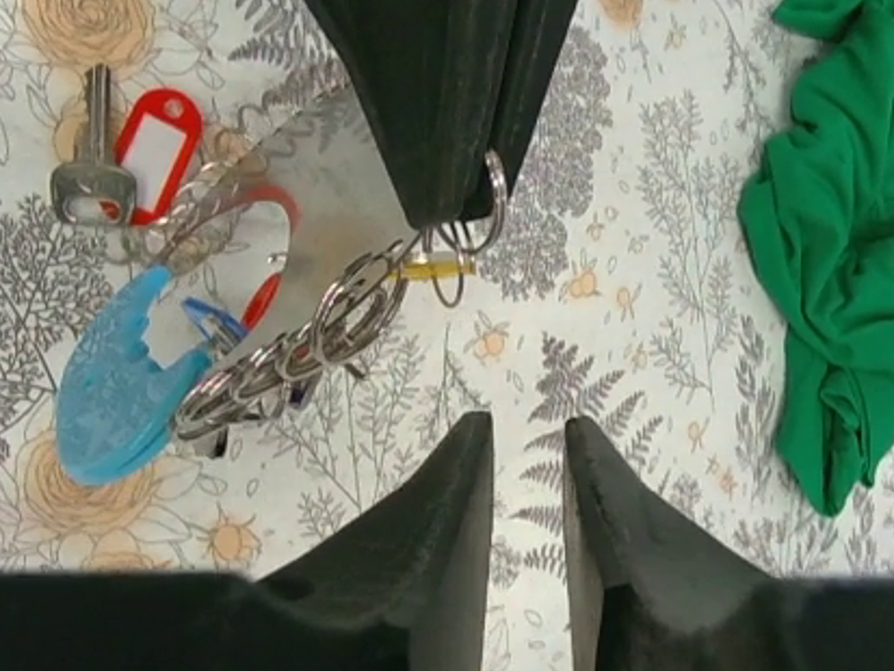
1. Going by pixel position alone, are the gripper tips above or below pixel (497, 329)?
In the picture, the gripper tips are below pixel (497, 329).
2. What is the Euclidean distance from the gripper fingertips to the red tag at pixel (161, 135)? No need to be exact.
195mm in a straight line.
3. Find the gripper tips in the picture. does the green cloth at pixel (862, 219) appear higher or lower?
In the picture, the green cloth at pixel (862, 219) appears higher than the gripper tips.
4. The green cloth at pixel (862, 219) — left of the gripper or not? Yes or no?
no
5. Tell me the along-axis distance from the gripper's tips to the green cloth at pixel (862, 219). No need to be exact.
277mm forward.
